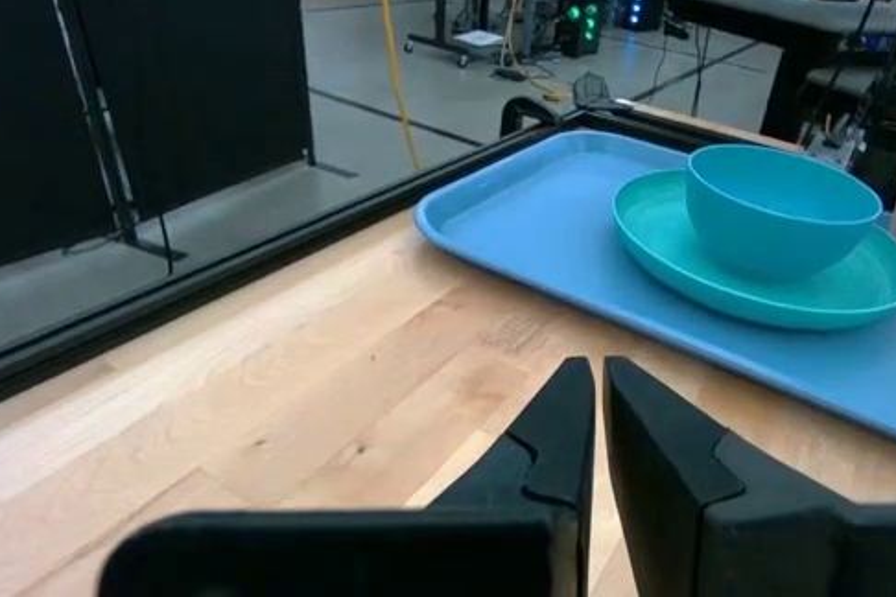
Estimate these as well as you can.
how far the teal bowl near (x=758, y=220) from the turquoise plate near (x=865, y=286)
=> 5.2 in
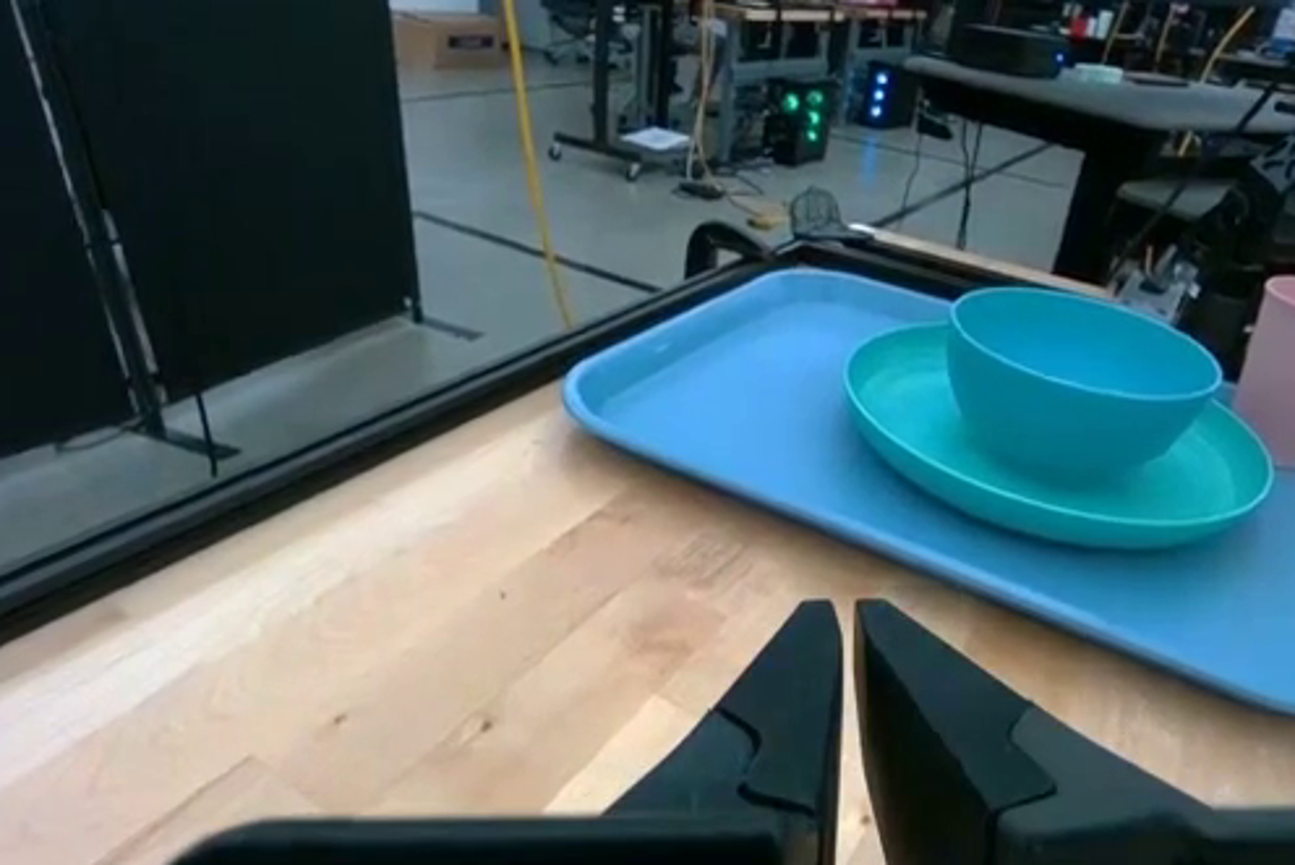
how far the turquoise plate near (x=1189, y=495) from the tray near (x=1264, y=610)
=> 3.4 in
